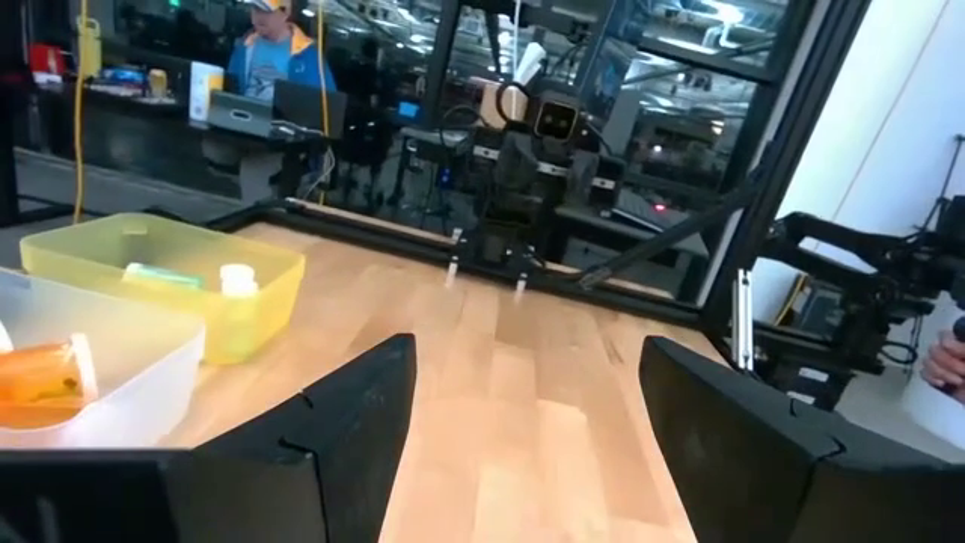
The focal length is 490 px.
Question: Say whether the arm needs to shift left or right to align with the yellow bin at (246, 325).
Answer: Left.

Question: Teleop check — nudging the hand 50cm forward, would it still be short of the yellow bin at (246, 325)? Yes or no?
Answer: No.

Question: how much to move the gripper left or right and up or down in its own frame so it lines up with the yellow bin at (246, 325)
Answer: 20.8cm left, 11.8cm down.

